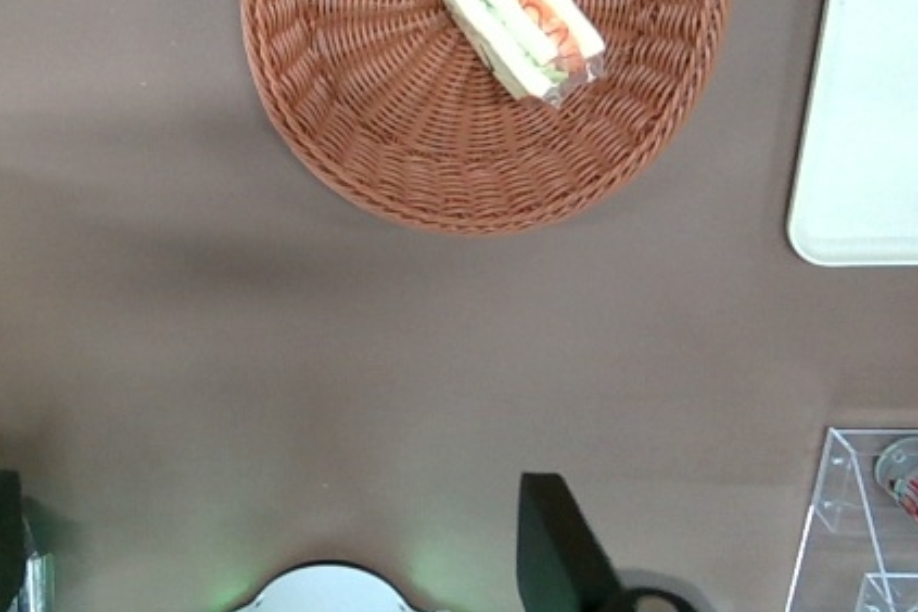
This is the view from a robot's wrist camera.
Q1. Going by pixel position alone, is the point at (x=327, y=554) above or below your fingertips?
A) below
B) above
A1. A)

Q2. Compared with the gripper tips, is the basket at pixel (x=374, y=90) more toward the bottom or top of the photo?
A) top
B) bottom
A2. A)

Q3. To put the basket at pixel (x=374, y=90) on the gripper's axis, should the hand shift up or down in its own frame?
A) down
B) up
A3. B)

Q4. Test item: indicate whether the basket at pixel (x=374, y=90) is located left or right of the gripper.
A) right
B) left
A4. A)

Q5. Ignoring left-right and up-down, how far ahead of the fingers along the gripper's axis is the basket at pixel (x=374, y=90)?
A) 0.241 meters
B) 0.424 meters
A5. B)

